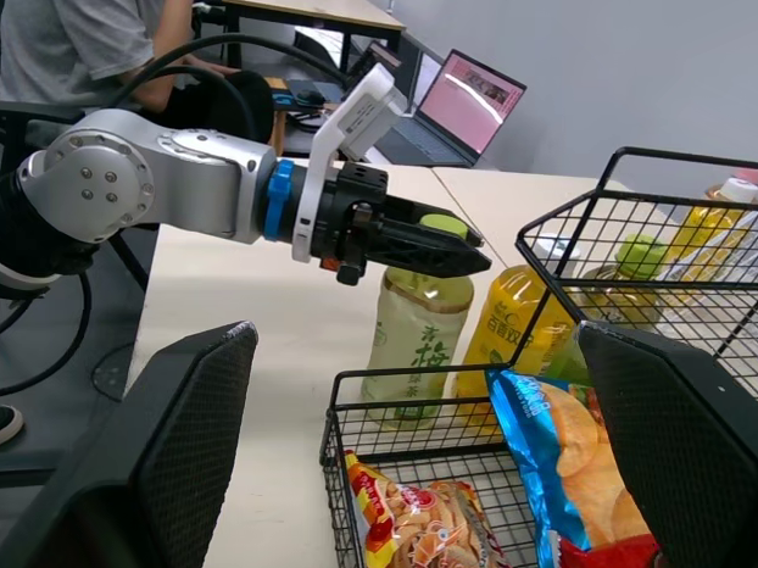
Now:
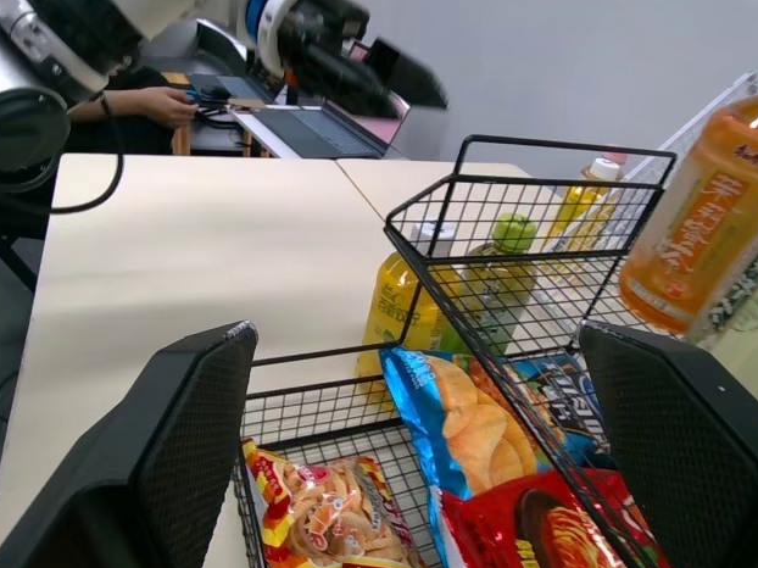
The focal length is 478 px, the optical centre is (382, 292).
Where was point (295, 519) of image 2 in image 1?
[399, 546]
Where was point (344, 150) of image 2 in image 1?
[434, 158]
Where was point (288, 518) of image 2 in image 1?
[391, 543]
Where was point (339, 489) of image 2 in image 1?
[444, 518]
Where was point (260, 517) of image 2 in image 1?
[362, 537]
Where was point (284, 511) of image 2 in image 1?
[387, 534]
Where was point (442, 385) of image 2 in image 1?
[558, 417]
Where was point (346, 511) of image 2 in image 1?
[452, 544]
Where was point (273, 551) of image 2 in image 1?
out of view
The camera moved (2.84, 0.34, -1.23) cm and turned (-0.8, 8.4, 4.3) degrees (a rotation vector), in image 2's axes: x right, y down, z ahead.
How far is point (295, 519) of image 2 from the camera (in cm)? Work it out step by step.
In image 1: (399, 546)
Lens distortion: small
With the camera's turn undone = (399, 546) rotated by (0.8, -8.4, -4.3) degrees = (348, 539)
Shift in x = 348 - 295 = 53 px
Pixels from centre = 348 - 382 = -34 px
Depth = (focal length · move right - pixels from centre · move ahead) / shift = (478 · 2.84 - (-34) · (-1.23)) / 53 = (1357.52 - 41.82) / 53 = 1315.7 / 53 = 24.8 cm
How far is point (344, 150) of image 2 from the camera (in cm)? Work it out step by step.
In image 1: (434, 158)
Lens distortion: small
With the camera's turn undone = (434, 158) rotated by (0.8, -8.4, -4.3) degrees = (353, 150)
Shift in x = 353 - 344 = 9 px, too small to triangulate
Estimated depth ≈ 111.5 cm
